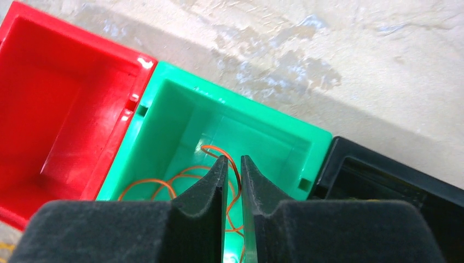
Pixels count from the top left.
Relative to the jaws, the side-to-side position of the green plastic bin at (192, 114) is 4 cm to the left.
To line the gripper up with the red plastic bin at (74, 78), it needs to move 16 cm to the left.
The approach-axis offset between the TCP and the green plastic bin at (192, 114) is 7 cm.
The approach depth from the fingertips to the red plastic bin at (74, 78) is about 11 cm.
